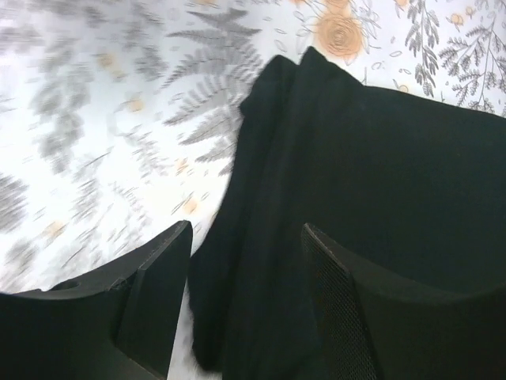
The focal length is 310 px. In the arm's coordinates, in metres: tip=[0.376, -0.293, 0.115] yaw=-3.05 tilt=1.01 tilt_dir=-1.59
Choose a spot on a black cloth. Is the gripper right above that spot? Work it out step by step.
Black cloth: at (398, 173)
Going straight down, the gripper lands at: (224, 230)
Gap right in the image ≈ 0.135 m
Gap up in the image ≈ 0.046 m
Image right, in the arm's axes = (cos(yaw), sin(yaw)) = (cos(-3.05), sin(-3.05)) = (-0.996, -0.091)
Image up, in the arm's axes = (-sin(yaw), cos(yaw)) = (0.091, -0.996)
Move = gap right * image right + gap up * image up = 0.135 * (-0.996, -0.091) + 0.046 * (0.091, -0.996) = (-0.130, -0.058) m
New position = tip + move = (0.376, -0.293) + (-0.130, -0.058) = (0.246, -0.351) m
Length of the move = sqrt((-0.130)^2 + (-0.058)^2) = 0.142 m
Lined up (within 0.02 m)? 0.142 >= 0.02, so no
